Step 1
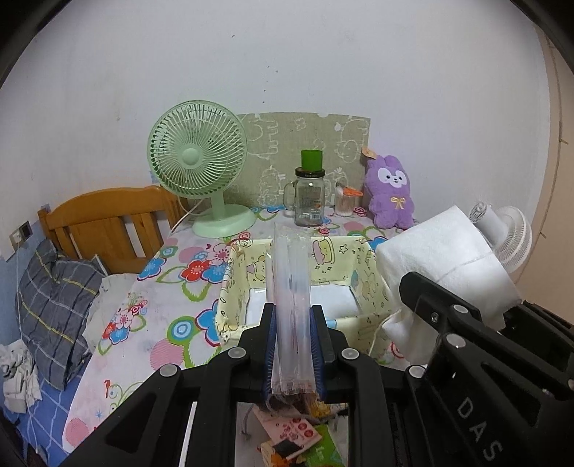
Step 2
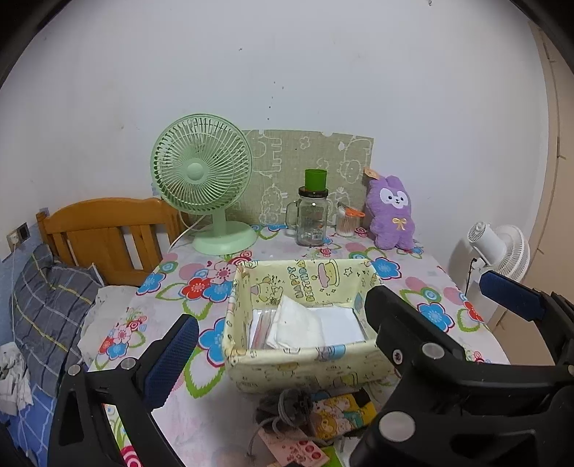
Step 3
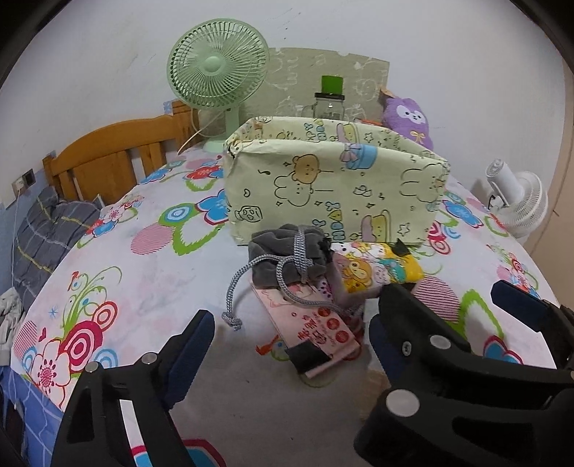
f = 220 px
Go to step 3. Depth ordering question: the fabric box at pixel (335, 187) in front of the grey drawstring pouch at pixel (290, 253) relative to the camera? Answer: no
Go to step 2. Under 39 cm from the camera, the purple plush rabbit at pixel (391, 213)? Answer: no
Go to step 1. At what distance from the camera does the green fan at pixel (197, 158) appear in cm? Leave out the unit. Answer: 38.6
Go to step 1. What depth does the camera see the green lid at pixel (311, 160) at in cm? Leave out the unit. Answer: 49.4
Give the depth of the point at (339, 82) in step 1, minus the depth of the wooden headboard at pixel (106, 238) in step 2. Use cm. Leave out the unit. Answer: -14.9
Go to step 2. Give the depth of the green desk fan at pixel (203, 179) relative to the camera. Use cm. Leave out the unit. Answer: 39.6
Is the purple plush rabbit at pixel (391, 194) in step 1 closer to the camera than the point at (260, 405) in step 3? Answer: no
